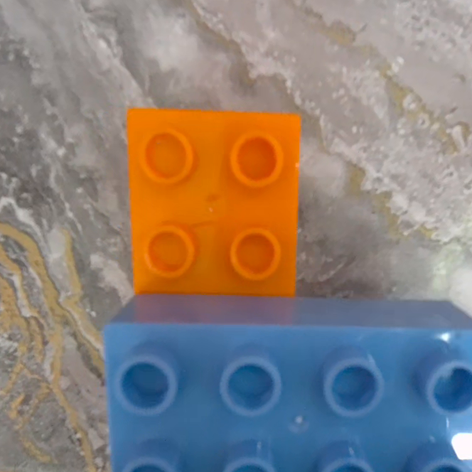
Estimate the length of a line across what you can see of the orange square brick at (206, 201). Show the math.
True size ≈ 3.1 cm
Edges: (130, 200), (297, 204)
Size in pixels = √((297 - 130)² + (204 - 200)²) = 167 px
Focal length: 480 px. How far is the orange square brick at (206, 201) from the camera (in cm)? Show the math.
Depth = focal length · true size / size in pixels = 480 · 3.1 / 167 = 8.9 cm
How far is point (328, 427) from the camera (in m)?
0.08
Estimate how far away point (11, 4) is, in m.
0.10
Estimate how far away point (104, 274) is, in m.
0.11
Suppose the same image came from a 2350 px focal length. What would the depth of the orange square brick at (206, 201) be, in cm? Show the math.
Depth = focal length · true size / size in pixels = 2350 · 3.1 / 167 = 43.6 cm
